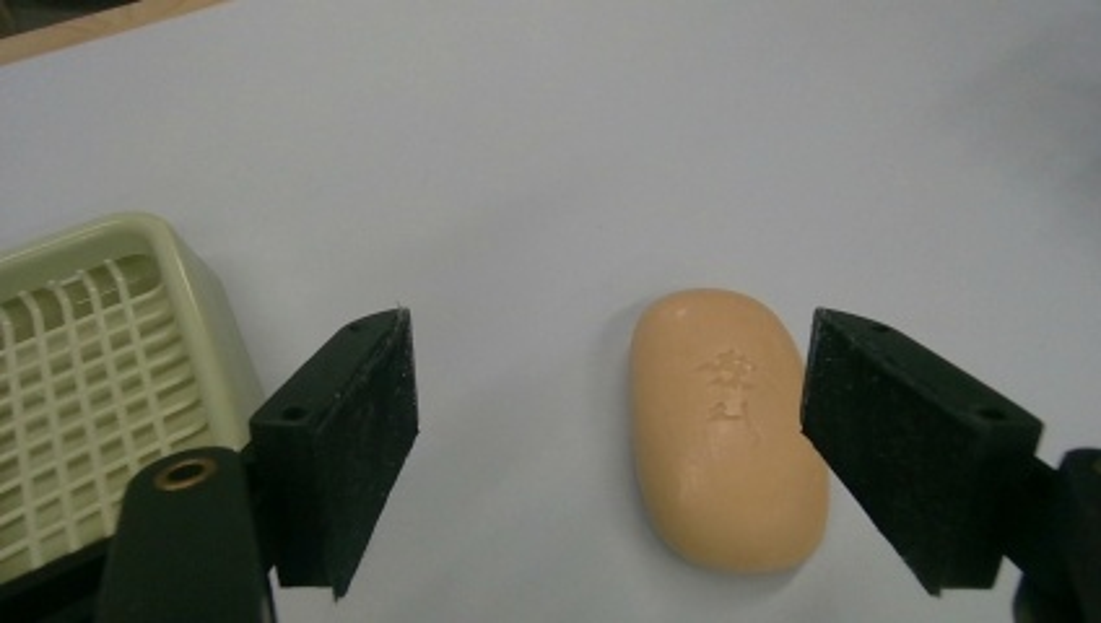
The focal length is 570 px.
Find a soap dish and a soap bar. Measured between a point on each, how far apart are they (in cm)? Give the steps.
Soap dish: at (89, 390), depth ≈ 17.5 cm
Soap bar: at (725, 429), depth ≈ 16.1 cm
Gap in the image plane ≈ 19.5 cm
Depth gap = 17.5 - 16.1 = 1.4 cm
Distance = √(gap in the image plane² + depth gap²) = √(19.5² + 1.4²) = 19.6 cm
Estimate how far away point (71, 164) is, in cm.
25.1
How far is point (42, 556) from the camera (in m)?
0.15
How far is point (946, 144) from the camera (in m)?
0.27
